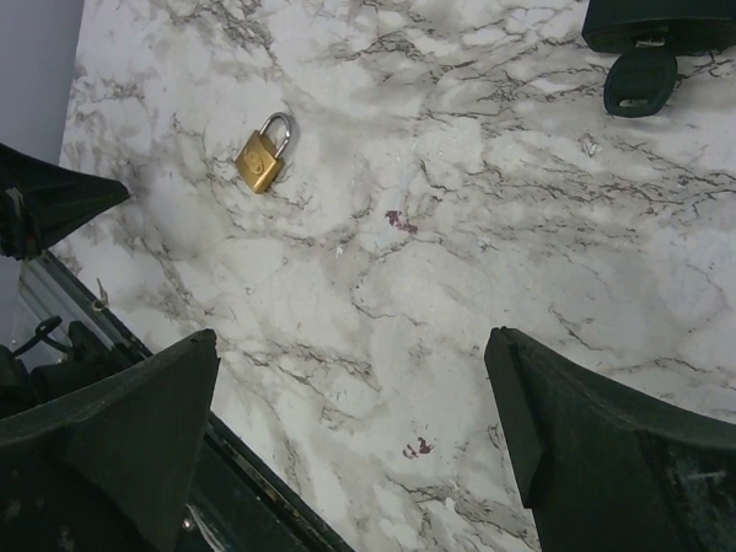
**What is the depth value of the surface at (595, 178)? I need it in m. Use a full sentence.**
In this image, the depth of the surface at (595, 178) is roughly 0.221 meters.

**Who's farther from the camera here, the surface at (355, 127) or the surface at (188, 87)? Use a full sentence.**
Comparing the surface at (355, 127) with the surface at (188, 87), the object at greater depth is the surface at (188, 87).

**whats closer to the camera the surface at (589, 432) or the surface at (31, 64)
Use a full sentence.**
Checking the surface at (589, 432) against the surface at (31, 64), the one with less depth is the surface at (589, 432).

**What's the camera's distance to the surface at (525, 510)? I need it in m. Tell me briefly.**
The surface at (525, 510) sits 0.241 meters from the camera.

**Could you tell me how far apart the surface at (355, 127) and the surface at (469, 225) really are? I need it in m. Use a full sentence.**
The Euclidean distance from the surface at (355, 127) to the surface at (469, 225) measures 0.105 meters.

**Estimate how far the surface at (525, 510) lies from the surface at (188, 87) in the physical scene. I need it in m. Use a full sentence.**
As the crow flies, the surface at (188, 87) to the surface at (525, 510) is 0.416 meters.

**Find the distance between the surface at (31, 64) and the surface at (589, 432). I need it in m. Use a full sentence.**
The actual distance between the surface at (31, 64) and the surface at (589, 432) is close to 0.742 meters.

